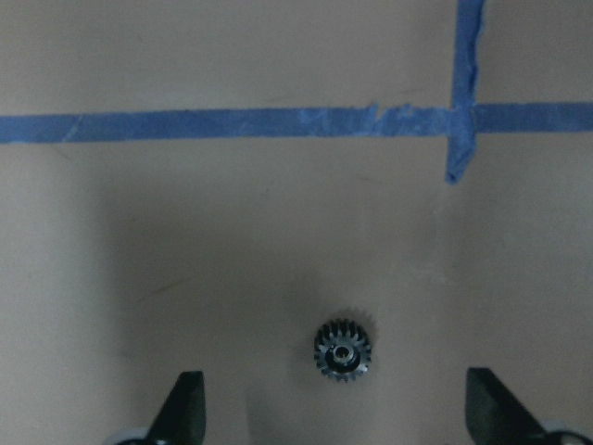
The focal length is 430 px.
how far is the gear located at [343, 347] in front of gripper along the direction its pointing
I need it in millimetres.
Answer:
About 5 millimeters.
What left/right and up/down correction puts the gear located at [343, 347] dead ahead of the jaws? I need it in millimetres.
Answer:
Right 5 millimeters / up 10 millimeters.
